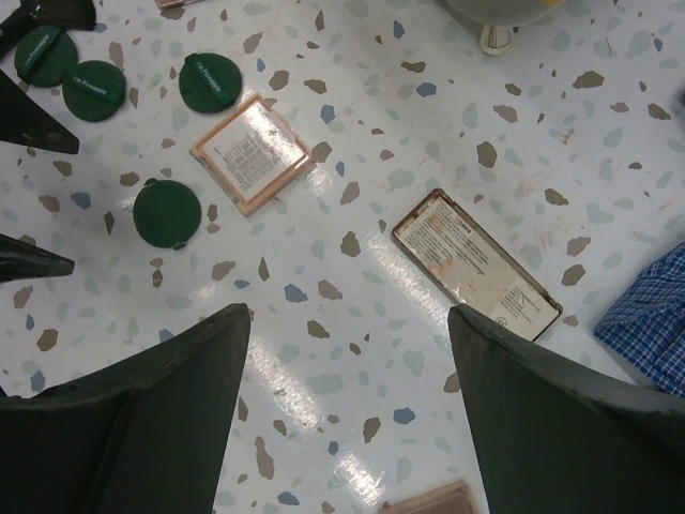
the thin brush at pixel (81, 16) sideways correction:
Left 23 centimeters.
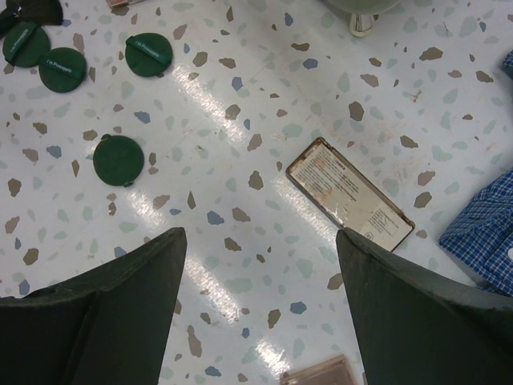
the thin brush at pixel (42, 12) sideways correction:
Left 25 centimeters.
